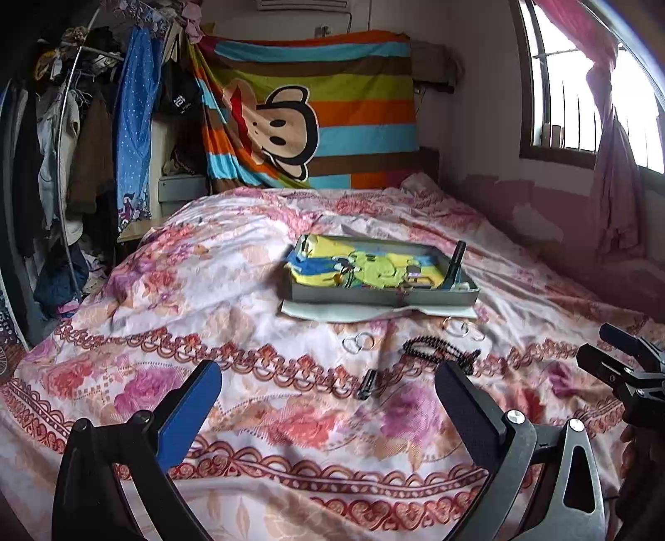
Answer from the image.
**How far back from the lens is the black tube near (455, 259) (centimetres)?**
I'd say 43.2 centimetres.

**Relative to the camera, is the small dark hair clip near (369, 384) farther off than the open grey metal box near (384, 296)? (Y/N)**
N

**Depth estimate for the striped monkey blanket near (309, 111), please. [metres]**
Roughly 1.363 metres.

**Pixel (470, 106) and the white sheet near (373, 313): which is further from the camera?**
It's pixel (470, 106).

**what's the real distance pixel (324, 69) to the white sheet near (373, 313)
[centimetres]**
roughly 171.4 centimetres

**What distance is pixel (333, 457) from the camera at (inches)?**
Looks like 7.2 inches.

